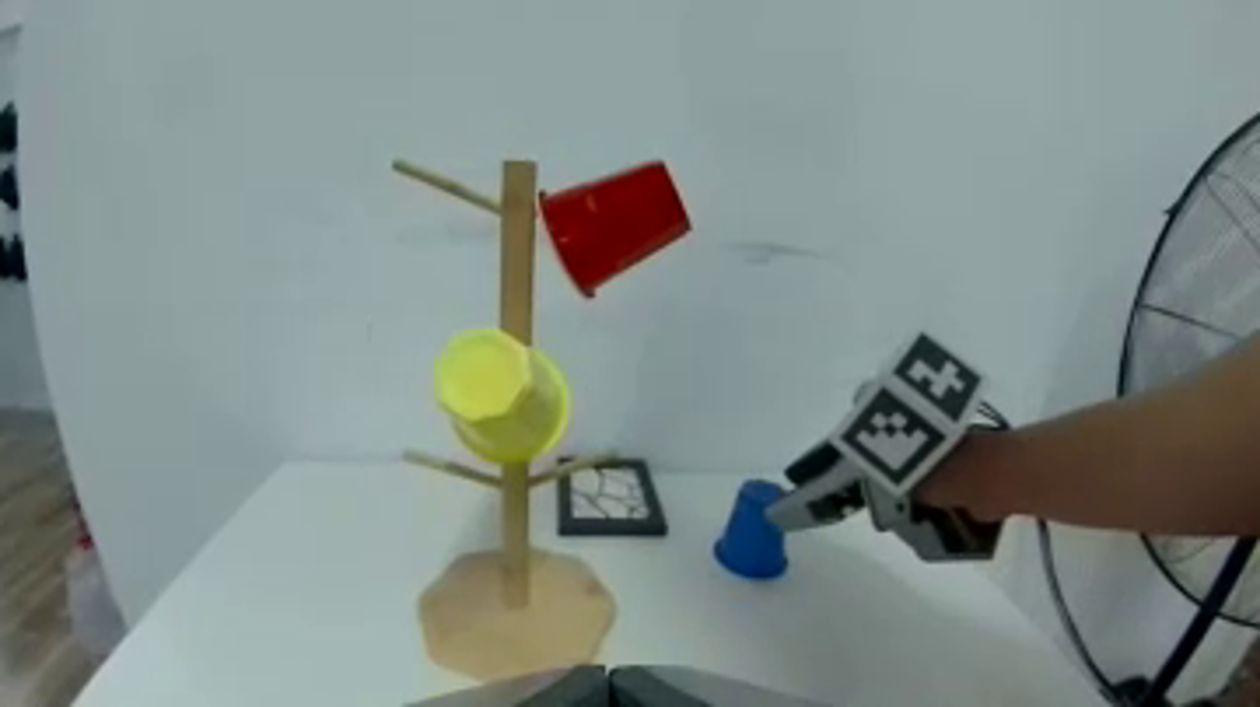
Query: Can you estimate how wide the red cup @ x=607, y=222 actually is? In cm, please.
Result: About 5.3 centimeters.
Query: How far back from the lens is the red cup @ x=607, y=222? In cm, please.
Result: I'd estimate 29.1 centimeters.
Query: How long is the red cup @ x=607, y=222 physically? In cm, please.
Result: It measures roughly 7.7 centimeters.
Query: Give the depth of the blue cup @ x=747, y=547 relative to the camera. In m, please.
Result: I'd estimate 0.479 meters.
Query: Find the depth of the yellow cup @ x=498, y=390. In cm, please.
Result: It's roughly 24.9 centimeters from the lens.
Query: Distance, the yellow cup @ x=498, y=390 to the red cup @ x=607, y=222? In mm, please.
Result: Looks like 119 millimeters.
